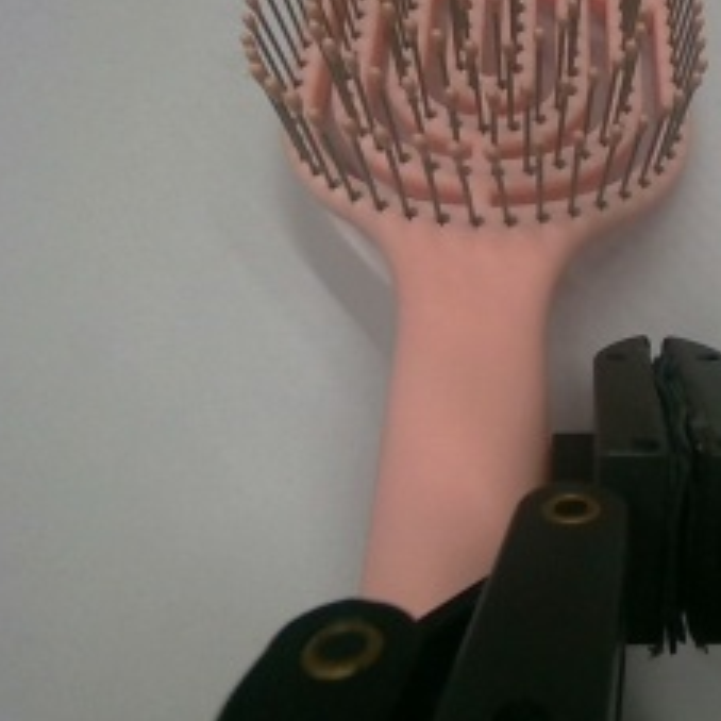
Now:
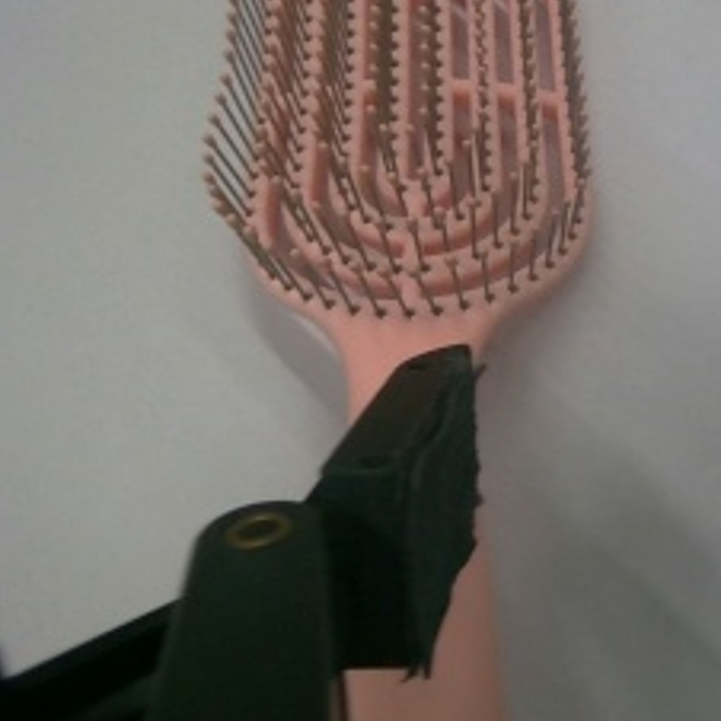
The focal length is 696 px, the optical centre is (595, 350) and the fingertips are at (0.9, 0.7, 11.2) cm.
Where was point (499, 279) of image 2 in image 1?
[585, 192]
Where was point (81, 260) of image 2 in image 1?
[96, 137]
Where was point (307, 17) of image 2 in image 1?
out of view
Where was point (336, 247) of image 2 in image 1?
[393, 138]
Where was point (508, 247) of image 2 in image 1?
[597, 157]
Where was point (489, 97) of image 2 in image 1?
out of view
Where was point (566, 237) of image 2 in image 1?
[663, 154]
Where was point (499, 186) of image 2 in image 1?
[589, 86]
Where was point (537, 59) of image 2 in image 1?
out of view
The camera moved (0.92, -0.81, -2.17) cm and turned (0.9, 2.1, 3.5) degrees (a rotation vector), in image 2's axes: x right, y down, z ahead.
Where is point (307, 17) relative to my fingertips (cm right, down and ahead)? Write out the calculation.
Same point in image 1: out of view, so can't triangulate
Depth ≈ 15.4 cm
Right of the camera = (x - centre x) × depth / focal length = (307 - 595) × 15.4 / 696 = -6.4 cm
Down from the camera = (y - centre y) × depth / focal length = (17 - 350) × 15.4 / 696 = -7.4 cm
Offset = (right, down, depth) - fingertips = (-6.4, -7.4, 15.4) - (0.9, 0.7, 11.2) = (-7.3, -8.1, 4.2) cm
Is that point where the fingertips would close? no
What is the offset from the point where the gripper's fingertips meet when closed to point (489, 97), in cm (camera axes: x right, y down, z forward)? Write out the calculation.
Same point in image 1: out of view, so can't triangulate
Depth ≈ 15.1 cm
Right of the camera = (x - centre x) × depth / focal length = (489 - 595) × 15.1 / 696 = -2.3 cm
Down from the camera = (y - centre y) × depth / focal length = (97 - 350) × 15.1 / 696 = -5.5 cm
Offset = (right, down, depth) - fingertips = (-2.3, -5.5, 15.1) - (0.9, 0.7, 11.2) = (-3.2, -6.2, 3.9) cm
Is that point where the fingertips would close? no
